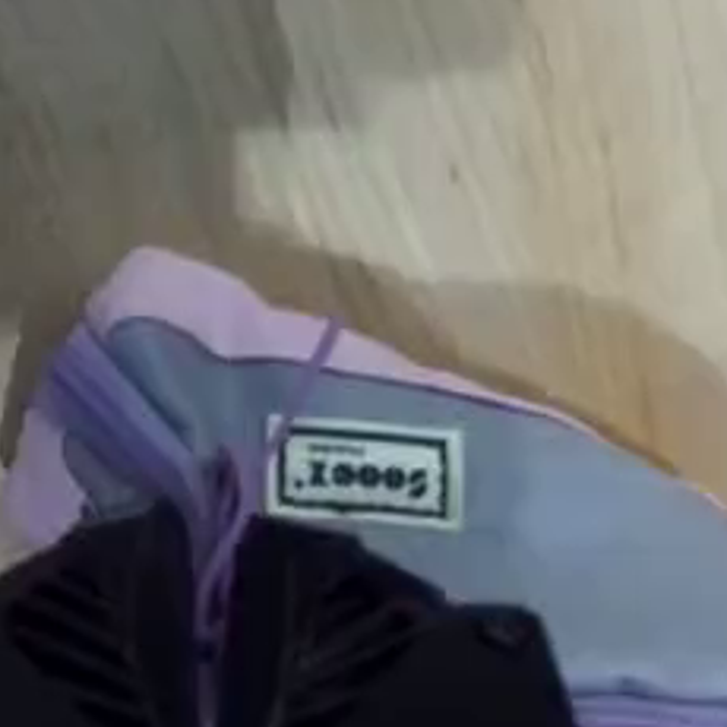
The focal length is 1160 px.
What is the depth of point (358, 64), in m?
0.247
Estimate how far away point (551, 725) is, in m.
0.145
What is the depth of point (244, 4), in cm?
23.8
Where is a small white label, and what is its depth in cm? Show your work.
Position in the image: (368, 475)
Edges: (272, 465), (462, 480)
Size in the image = sqrt((462 - 272)**2 + (480 - 465)**2) = 191 px
Actual size ~ 3.6 cm
Distance from the camera = focal length * actual size / size in the image = 1160 * 3.6 / 191 = 21.9 cm
